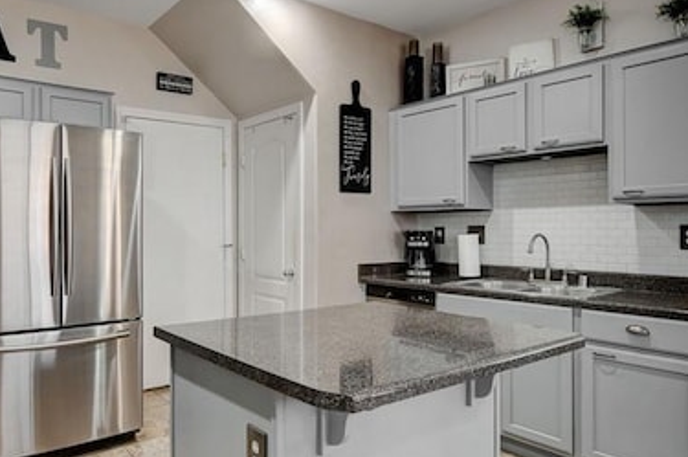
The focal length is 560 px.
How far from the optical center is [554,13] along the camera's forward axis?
3623 millimetres

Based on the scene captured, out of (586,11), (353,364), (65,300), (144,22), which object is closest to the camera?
(353,364)

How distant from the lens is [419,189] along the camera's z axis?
4.02 m

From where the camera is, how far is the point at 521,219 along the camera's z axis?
380 cm

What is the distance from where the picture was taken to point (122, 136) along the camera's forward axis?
3.02m

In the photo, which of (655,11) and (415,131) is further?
(415,131)

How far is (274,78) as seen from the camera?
387cm

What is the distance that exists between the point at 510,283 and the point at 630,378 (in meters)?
1.14

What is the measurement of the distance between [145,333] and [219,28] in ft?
7.36

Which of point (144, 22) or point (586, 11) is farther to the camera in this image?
point (144, 22)

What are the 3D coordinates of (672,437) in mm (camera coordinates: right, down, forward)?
(1391, 898, 2532)

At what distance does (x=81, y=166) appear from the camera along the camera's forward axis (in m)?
2.87

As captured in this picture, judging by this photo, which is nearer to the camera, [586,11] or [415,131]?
[586,11]

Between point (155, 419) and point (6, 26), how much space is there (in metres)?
2.71

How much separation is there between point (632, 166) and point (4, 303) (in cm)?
324

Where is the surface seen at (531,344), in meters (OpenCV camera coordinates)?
(0.51, 0.32, 1.60)

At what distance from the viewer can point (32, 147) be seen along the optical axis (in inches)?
107

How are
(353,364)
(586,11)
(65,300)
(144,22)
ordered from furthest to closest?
(144,22)
(586,11)
(65,300)
(353,364)

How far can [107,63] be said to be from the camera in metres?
3.82

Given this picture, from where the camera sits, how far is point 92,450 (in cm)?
301

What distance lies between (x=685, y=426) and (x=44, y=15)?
13.9ft

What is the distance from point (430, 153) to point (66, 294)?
2.49 metres

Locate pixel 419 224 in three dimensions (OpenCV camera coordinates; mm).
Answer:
(561, -26, 4400)
